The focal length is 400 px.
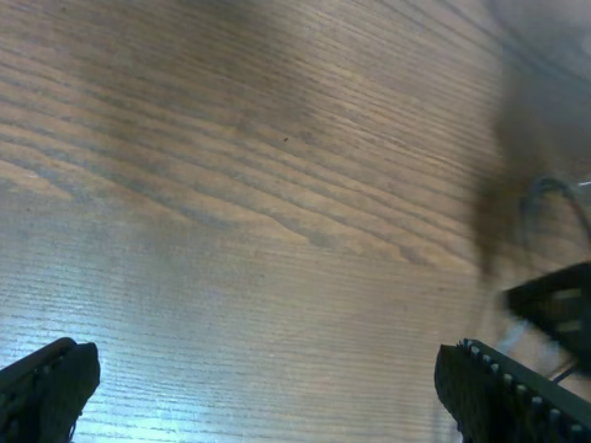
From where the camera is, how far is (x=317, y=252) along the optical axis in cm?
30.0

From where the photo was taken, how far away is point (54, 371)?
8.3 centimetres

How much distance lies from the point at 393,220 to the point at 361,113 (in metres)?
0.088

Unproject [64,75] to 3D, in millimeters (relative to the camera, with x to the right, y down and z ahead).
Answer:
(-140, -89, 232)

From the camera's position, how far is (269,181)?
0.284 metres

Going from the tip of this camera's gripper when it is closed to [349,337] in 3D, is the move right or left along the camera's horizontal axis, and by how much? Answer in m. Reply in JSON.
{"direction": "right", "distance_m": 0.048}

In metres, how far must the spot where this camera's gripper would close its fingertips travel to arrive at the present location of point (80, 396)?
0.049

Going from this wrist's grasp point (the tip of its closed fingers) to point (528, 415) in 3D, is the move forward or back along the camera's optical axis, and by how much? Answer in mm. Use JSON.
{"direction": "back", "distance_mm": 20}

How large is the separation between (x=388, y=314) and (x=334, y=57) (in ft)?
0.672

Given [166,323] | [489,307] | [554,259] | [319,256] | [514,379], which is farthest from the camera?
[554,259]

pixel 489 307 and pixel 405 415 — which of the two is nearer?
pixel 405 415

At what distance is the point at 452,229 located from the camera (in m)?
0.350

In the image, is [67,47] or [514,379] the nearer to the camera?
[514,379]

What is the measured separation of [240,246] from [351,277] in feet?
0.301

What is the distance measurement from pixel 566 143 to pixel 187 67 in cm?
36.8

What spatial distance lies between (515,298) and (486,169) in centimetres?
11.8

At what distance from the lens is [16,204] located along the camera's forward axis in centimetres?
22.3

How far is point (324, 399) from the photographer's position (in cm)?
30.3

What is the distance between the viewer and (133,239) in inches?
9.78

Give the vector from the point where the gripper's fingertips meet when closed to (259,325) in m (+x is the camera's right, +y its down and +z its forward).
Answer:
(-0.019, 0.040, 0.187)

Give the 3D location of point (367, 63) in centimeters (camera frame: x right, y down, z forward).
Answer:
(5.6, -12.4, 31.6)

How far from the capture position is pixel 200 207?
0.265 m

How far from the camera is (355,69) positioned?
0.312 meters

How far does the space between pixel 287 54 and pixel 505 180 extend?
22.9 centimetres

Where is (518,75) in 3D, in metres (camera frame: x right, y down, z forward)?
(0.206, -0.135, 0.381)

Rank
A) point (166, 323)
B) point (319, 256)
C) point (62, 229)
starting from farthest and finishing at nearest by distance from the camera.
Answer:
point (319, 256), point (166, 323), point (62, 229)

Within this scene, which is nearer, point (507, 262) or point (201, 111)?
point (201, 111)
